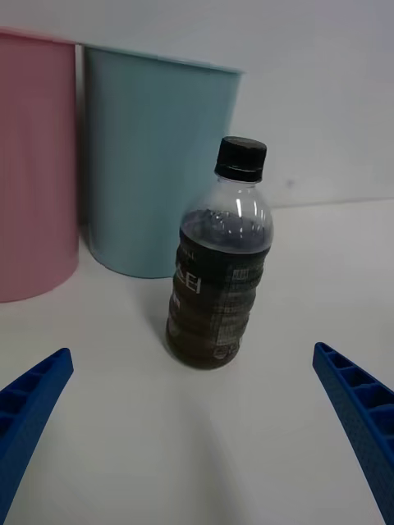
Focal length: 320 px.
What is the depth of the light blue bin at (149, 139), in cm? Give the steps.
True size ≈ 21.8 cm
Edges: (126, 274), (162, 59)
Size in pixels = sqrt((162 - 126)^2 + (274 - 59)^2) = 218 px
Depth = focal length * true size / size in pixels = 320 * 21.8 / 218 = 32.0 cm
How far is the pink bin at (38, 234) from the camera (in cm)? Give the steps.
True size ≈ 21.9 cm
Edges: (38, 37), (38, 294)
Size in pixels = 294 - 37 = 257 px
Depth = focal length * true size / size in pixels = 320 * 21.9 / 257 = 27.3 cm
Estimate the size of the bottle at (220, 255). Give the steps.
True size ≈ 18.3 cm
Edges: (193, 365), (249, 139)
Size in pixels = sqrt((249 - 193)^2 + (365 - 139)^2) = 233 px
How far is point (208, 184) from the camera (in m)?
0.342
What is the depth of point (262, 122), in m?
0.518
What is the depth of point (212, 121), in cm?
30.2
